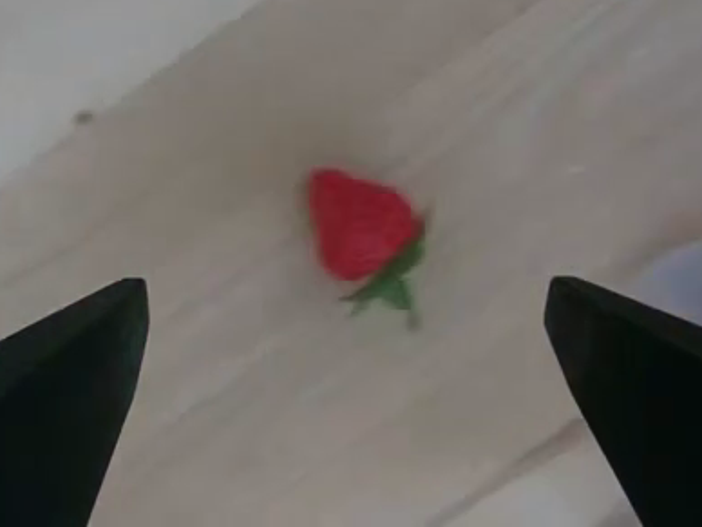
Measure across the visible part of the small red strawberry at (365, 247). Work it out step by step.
True span ≈ 3.1 cm
Edges: (317, 245), (422, 251)
Span in pixels = √((422 − 317)² + (251 − 245)²) = 105 px
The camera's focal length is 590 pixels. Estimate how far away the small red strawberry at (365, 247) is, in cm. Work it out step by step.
Depth = focal length × true span / span in pixels = 590 × 3.1 / 105 = 17.4 cm
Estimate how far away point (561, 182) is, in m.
0.203
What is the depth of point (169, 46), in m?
0.172
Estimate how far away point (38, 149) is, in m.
0.171
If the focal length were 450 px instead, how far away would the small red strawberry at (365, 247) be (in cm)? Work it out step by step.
Depth = focal length × true span / span in pixels = 450 × 3.1 / 105 = 13.3 cm
